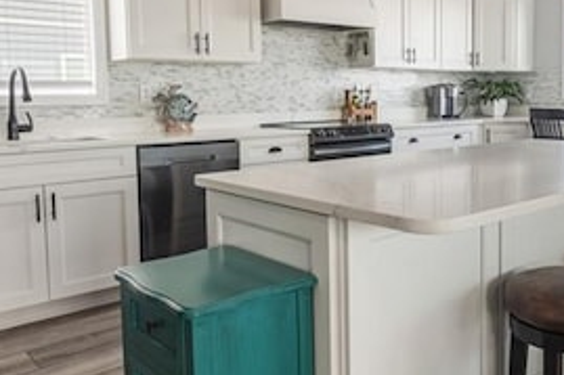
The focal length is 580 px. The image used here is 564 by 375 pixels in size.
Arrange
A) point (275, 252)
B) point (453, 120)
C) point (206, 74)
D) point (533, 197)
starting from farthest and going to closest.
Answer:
1. point (453, 120)
2. point (206, 74)
3. point (275, 252)
4. point (533, 197)

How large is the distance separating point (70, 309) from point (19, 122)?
3.65 ft

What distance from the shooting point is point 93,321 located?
3.46 metres

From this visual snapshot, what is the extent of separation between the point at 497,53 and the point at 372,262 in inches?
185

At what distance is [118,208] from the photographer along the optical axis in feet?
11.8

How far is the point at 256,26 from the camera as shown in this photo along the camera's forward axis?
425cm

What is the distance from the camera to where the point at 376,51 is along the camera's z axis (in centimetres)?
495

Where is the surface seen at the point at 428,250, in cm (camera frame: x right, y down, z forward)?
(43, 18, 164)

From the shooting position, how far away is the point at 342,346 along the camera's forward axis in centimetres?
152

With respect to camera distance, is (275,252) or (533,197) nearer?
(533,197)

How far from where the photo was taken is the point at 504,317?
1.91 m

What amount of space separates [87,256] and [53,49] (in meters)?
1.33

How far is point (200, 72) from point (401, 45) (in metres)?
1.88

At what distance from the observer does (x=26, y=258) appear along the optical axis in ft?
11.0

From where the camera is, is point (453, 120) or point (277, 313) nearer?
point (277, 313)

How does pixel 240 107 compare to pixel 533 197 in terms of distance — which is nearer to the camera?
pixel 533 197

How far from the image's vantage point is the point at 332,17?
4.45 metres

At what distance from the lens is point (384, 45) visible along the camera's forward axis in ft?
16.4

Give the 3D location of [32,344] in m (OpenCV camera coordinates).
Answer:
(-1.16, 0.74, 3.20)

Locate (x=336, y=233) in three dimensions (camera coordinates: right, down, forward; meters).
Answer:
(0.15, 0.11, 1.47)

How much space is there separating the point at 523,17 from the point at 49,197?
453 centimetres

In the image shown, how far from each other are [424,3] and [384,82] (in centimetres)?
85

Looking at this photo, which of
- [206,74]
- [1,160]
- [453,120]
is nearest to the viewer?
[1,160]
